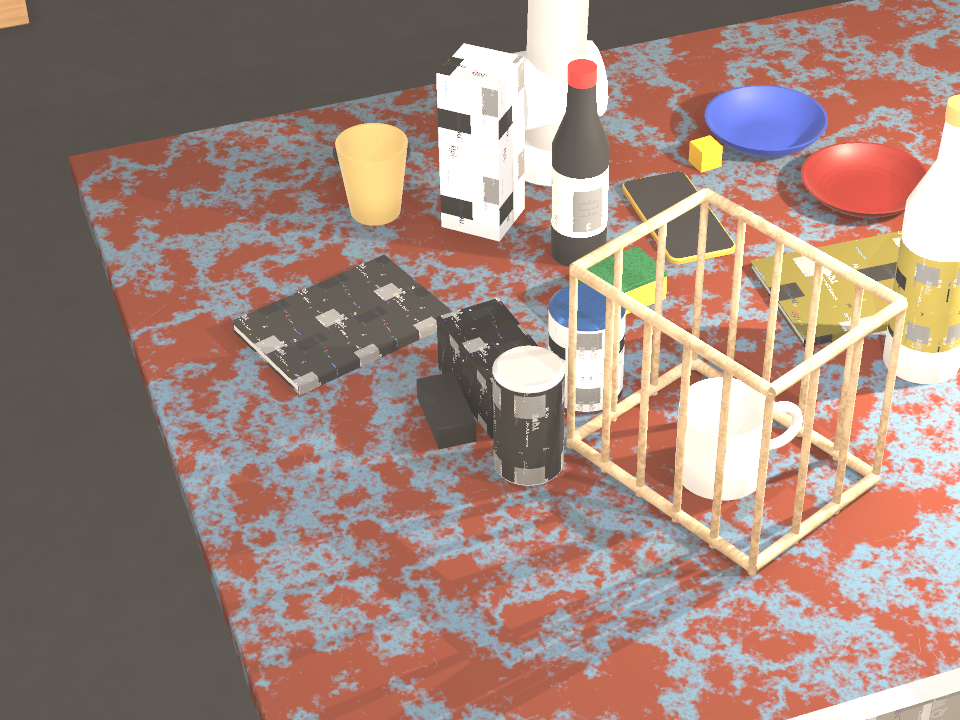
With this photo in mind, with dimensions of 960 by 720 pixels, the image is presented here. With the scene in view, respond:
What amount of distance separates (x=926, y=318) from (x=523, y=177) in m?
0.493

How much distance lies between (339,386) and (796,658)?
0.548 meters

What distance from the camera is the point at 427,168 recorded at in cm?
221.7

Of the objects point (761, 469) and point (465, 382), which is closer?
point (761, 469)

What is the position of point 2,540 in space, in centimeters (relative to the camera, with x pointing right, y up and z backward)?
(-68.6, -25.9, -276.1)

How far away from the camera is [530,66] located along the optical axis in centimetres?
211.6

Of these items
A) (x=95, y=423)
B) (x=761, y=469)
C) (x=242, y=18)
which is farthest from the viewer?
(x=242, y=18)

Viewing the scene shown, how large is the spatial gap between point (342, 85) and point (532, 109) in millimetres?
1649

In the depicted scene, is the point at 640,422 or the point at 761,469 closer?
the point at 761,469

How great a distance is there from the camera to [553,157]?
6.558 feet

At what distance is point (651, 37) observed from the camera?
3.838m

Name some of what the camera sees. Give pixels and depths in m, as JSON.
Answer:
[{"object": "box", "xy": [481, 141], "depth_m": 2.030}, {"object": "can", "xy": [528, 415], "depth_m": 1.740}]

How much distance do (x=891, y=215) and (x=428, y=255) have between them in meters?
0.516

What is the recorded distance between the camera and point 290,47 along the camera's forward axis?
3830 mm

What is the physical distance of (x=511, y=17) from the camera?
12.826 feet

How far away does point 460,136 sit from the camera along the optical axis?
203.8 centimetres

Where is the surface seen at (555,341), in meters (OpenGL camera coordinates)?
(0.072, 0.018, -1.839)

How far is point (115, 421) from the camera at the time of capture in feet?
9.706
